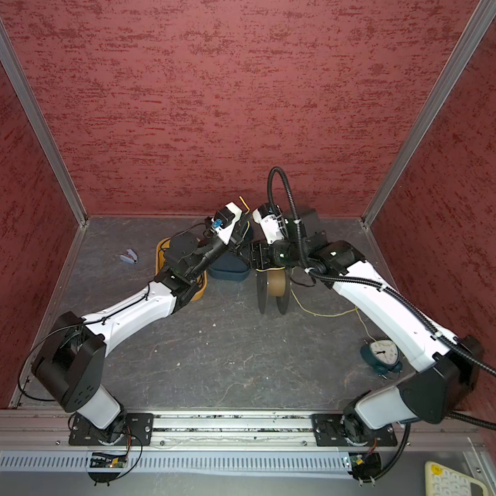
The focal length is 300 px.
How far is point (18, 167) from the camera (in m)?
0.87
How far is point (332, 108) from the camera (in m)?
0.91
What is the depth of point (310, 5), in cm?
71.1
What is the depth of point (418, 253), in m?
0.97
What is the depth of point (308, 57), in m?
0.80
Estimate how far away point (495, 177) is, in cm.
71.0
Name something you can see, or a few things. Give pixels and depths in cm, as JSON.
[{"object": "perforated cable tray", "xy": [77, 464], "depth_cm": 72.2}, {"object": "yellow white calculator", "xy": [440, 480], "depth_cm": 67.7}]
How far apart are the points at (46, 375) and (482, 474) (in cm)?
98.8
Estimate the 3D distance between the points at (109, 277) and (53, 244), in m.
0.24
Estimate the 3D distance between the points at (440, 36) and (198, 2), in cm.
62.5
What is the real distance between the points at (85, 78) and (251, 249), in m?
0.68
